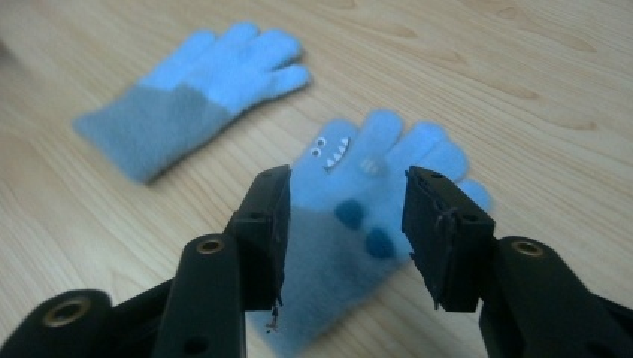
The range from the camera to point (221, 240) is 2.8 inches.
In this image, the depth of point (432, 115) is roughly 7.4 inches.
From the look of it, the monster-face blue glove at pixel (373, 217) is 6.3 inches from the camera.
Looking at point (214, 254) and point (487, 155), the one further back is point (487, 155).
The segment joining the monster-face blue glove at pixel (373, 217) and point (221, 240) has a length of 4.0 inches.
